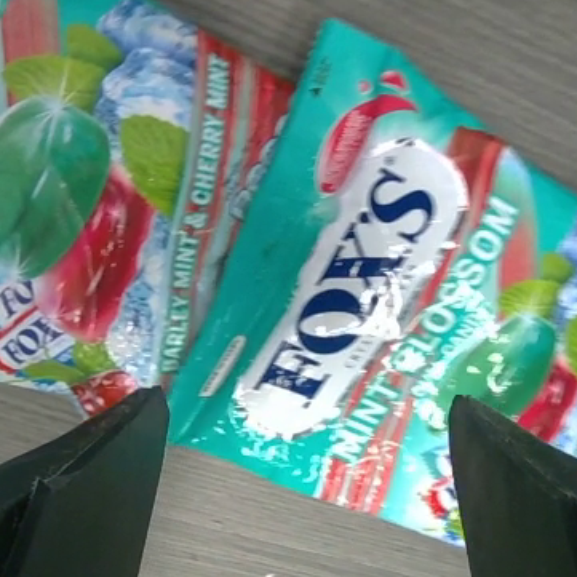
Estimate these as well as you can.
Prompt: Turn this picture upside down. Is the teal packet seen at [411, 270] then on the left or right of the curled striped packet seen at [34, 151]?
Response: Left

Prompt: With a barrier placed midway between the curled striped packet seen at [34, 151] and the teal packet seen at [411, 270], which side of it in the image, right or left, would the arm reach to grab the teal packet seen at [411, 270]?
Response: Right

